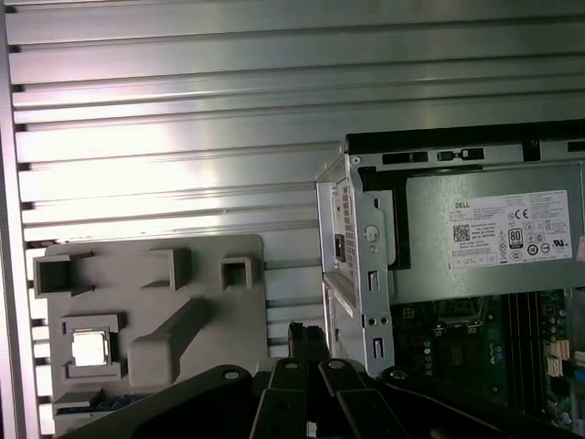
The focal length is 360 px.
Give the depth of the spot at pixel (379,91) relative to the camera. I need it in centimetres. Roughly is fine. 37 cm
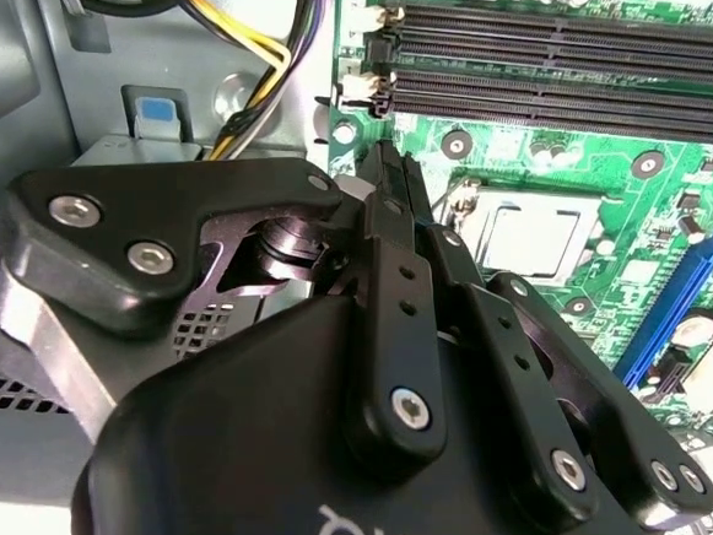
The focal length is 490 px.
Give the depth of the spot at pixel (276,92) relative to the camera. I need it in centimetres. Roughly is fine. 16 cm
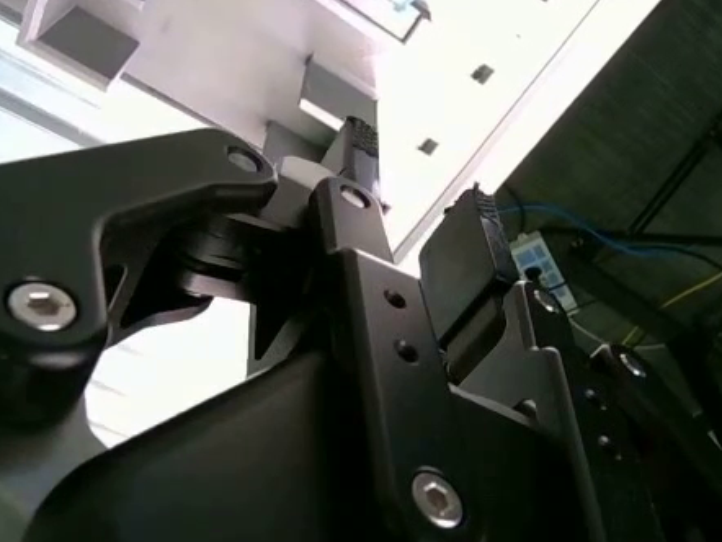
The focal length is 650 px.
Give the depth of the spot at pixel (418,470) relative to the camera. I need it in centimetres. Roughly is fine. 7 cm
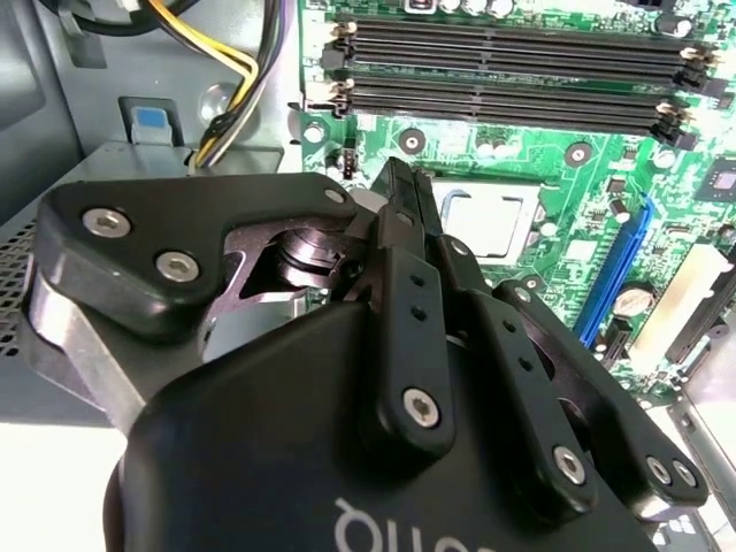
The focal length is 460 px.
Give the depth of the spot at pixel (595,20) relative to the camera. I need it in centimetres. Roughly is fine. 17 cm
